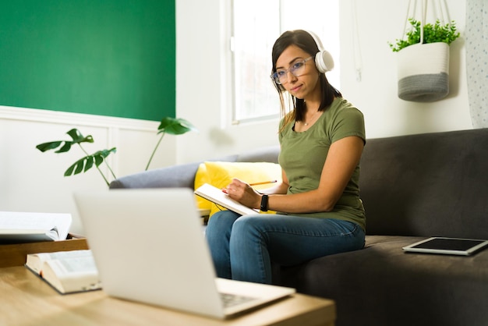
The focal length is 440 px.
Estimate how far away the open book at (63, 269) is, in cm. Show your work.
Edge pixels: (25, 265), (94, 260)
Actual size ≈ 14.0 cm
Apparent size = √((94 − 25)² + (265 − 260)²) = 69 px
Depth = focal length × actual size / apparent size = 440 × 14.0 / 69 = 89.3 cm
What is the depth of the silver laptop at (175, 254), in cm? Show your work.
Edge pixels: (90, 249), (295, 290)
Actual size ≈ 30.1 cm
Apparent size = √((295 − 90)² + (290 − 249)²) = 209 px
Depth = focal length × actual size / apparent size = 440 × 30.1 / 209 = 63.4 cm
